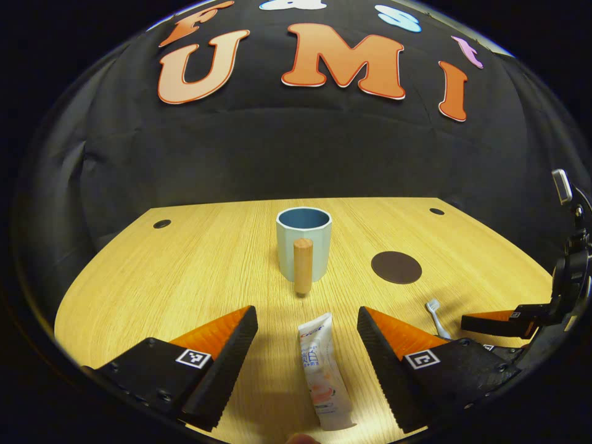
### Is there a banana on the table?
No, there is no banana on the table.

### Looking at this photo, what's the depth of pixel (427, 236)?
I'd say 14.9 inches.

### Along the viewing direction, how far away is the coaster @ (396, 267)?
Depth: 11.5 inches.

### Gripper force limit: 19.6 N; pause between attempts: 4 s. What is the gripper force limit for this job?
19.6 N

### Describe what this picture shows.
A gripper with black and orange fingers is over a light wooden table holding a pale blue mug, a dark disc, a small white packet and a utensil, with a black backdrop and colourful letters behind.

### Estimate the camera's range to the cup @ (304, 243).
Around 8.6 inches.

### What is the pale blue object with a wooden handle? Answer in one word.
Mug

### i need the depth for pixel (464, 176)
About 20.7 inches from the camera.

